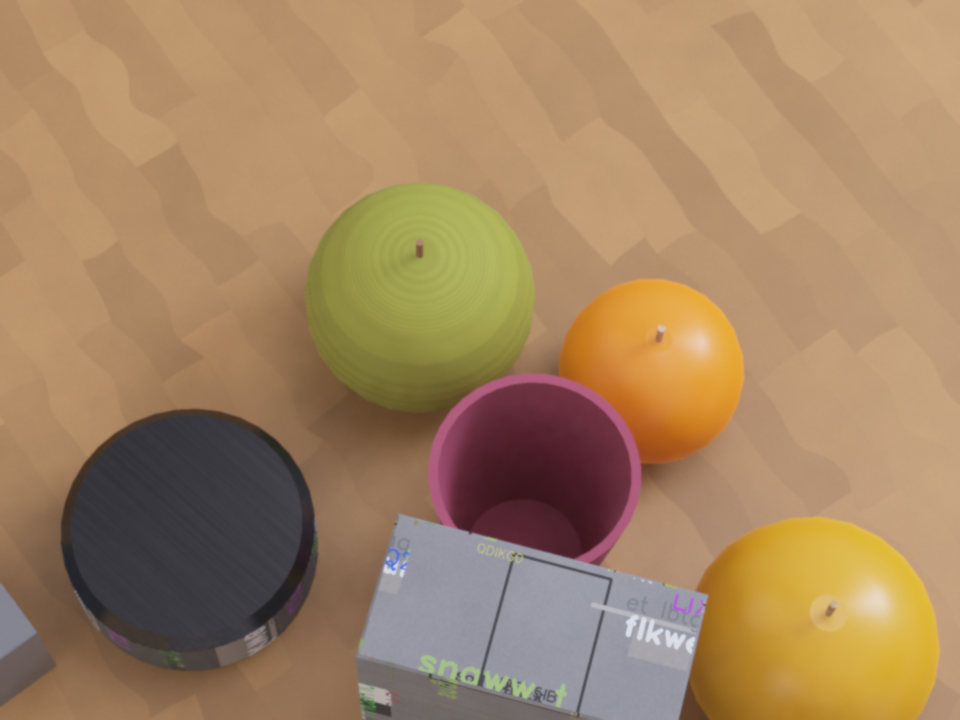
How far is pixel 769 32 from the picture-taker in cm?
90.1

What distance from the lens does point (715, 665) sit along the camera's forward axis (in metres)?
0.751

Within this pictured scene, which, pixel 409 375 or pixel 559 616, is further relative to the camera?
pixel 409 375

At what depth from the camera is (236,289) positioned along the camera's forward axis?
2.812 feet

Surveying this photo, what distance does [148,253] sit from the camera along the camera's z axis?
86.2 cm

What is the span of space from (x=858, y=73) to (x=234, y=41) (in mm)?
237

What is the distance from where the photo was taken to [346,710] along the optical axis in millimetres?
802

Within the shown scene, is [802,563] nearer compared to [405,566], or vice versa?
[405,566]

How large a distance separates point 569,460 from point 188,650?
14.1 centimetres

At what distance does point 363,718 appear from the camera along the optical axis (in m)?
0.695

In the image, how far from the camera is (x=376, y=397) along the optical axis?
805 mm

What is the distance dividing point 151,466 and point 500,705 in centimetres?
20.6

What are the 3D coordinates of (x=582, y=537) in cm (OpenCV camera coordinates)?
(3.5, 6.1, 81.6)

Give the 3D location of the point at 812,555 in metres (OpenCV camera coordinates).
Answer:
(0.105, 0.062, 0.749)

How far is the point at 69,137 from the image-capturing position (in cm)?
87.8

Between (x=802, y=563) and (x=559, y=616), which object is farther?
(x=802, y=563)

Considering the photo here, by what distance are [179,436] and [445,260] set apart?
4.28 inches

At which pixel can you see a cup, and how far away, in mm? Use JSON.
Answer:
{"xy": [537, 467], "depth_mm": 802}
